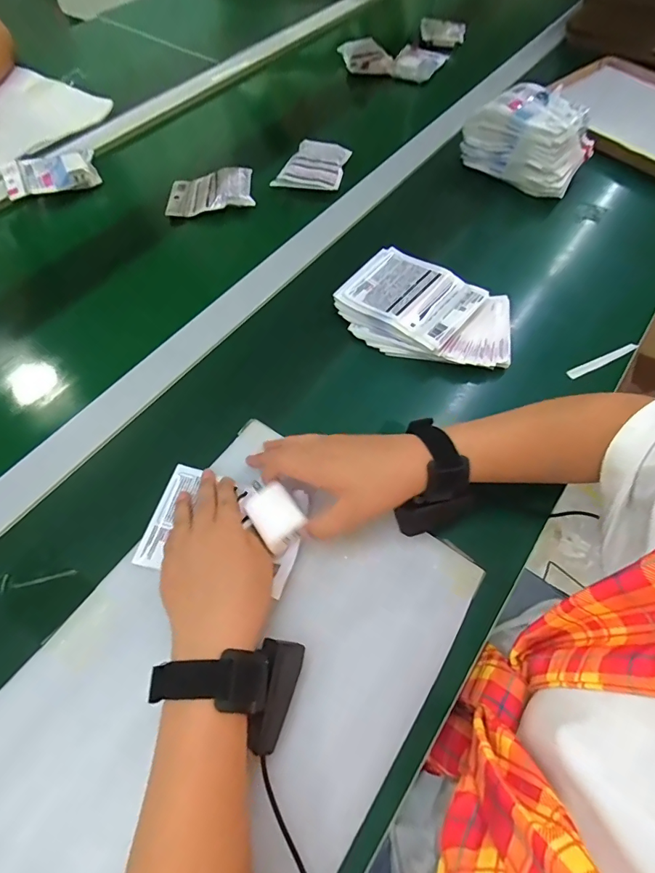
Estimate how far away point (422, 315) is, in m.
0.483
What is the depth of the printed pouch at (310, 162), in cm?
66.3
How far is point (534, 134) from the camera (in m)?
0.606
